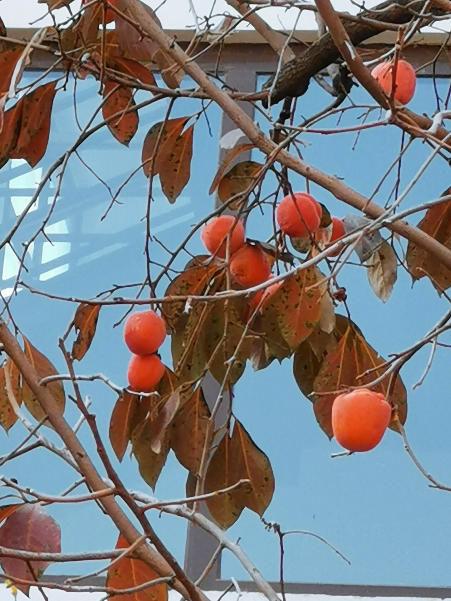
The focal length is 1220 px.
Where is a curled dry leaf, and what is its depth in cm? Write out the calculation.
Position in the image: (352, 375)
Edges: (316, 377), (401, 380)
Span in the image = sqrt((401 - 316)**2 + (380 - 377)**2) = 85 px
Physical span ~ 9.3 cm
Depth = focal length * physical span / span in the image = 1220 * 9.3 / 85 = 133.5 cm
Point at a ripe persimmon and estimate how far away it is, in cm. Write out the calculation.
Position in the image: (360, 419)
Edges: (347, 448), (372, 390)
Span in the image = sqrt((372 - 347)**2 + (448 - 390)**2) = 63 px
Physical span ~ 6.2 cm
Depth = focal length * physical span / span in the image = 1220 * 6.2 / 63 = 120.1 cm
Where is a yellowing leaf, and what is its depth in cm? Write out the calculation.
Position in the image: (237, 469)
Edges: (231, 525), (242, 426)
Span in the image = sqrt((242 - 231)**2 + (525 - 426)**2) = 100 px
Physical span ~ 11.2 cm
Depth = focal length * physical span / span in the image = 1220 * 11.2 / 100 = 136.6 cm
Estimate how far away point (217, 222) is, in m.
1.433
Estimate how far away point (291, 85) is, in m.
1.295
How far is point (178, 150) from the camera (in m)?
1.514
